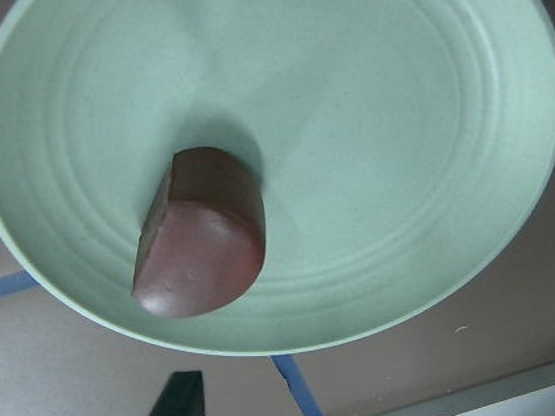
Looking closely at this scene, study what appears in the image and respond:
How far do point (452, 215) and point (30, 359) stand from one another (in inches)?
8.06

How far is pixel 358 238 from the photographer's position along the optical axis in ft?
0.87

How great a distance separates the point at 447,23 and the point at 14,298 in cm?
20.9

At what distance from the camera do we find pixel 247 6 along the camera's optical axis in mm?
194

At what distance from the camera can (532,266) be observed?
300 mm

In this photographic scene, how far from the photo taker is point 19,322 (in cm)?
28.5

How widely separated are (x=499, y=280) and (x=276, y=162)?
0.14 metres

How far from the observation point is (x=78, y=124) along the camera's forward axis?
21.6 centimetres

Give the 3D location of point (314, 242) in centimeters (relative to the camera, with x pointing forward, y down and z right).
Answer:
(26.5, 1.4, 1.6)

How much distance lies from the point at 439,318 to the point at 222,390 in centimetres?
12.1

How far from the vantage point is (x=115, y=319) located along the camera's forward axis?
0.830ft

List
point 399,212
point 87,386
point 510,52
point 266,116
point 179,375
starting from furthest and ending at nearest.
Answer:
point 87,386 > point 399,212 > point 266,116 > point 510,52 > point 179,375

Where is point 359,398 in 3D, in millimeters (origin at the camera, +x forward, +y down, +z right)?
(359, 109, 47)

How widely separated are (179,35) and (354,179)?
8.9 cm

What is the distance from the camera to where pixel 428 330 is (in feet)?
1.06

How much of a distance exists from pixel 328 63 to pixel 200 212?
6.7 centimetres

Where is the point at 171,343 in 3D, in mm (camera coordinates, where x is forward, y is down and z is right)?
(264, 55, -43)

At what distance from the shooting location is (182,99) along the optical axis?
0.21 meters

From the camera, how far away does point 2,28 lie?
0.17 meters

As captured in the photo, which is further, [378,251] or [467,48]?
[378,251]

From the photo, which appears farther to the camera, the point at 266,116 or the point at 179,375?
the point at 266,116

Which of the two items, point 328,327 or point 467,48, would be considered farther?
point 328,327

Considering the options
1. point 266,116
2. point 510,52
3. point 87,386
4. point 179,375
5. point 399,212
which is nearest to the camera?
point 179,375
